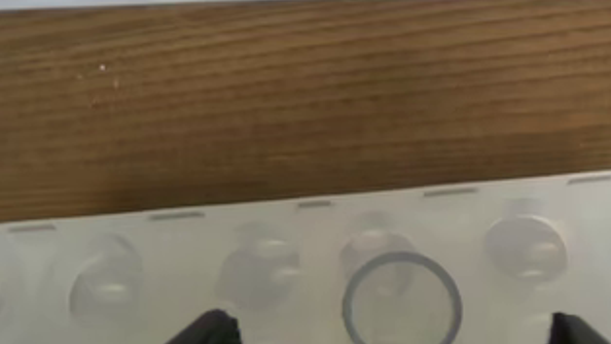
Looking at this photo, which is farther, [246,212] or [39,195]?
[39,195]

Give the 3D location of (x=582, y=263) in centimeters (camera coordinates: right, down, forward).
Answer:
(5.9, 2.0, 13.0)

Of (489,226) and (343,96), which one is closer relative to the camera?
(489,226)

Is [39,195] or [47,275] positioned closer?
[47,275]

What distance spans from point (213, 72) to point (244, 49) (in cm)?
1.8

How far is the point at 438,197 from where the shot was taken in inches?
5.62

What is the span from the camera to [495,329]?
12.7cm

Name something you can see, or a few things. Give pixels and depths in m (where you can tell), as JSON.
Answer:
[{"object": "clear rack", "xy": [26, 309]}, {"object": "upright test tube", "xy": [403, 309], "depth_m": 0.132}]

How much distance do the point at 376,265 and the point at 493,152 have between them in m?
0.13

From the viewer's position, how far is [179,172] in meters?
0.26

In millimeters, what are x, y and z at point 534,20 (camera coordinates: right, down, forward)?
(104, -69, 279)

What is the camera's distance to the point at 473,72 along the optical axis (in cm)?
26.7

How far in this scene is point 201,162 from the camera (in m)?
0.26

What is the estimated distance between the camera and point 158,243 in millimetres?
145

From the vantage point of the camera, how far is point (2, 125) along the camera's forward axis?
0.28m

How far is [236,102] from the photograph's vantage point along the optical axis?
0.28 m

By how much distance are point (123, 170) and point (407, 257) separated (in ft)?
0.53

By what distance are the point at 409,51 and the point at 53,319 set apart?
187mm
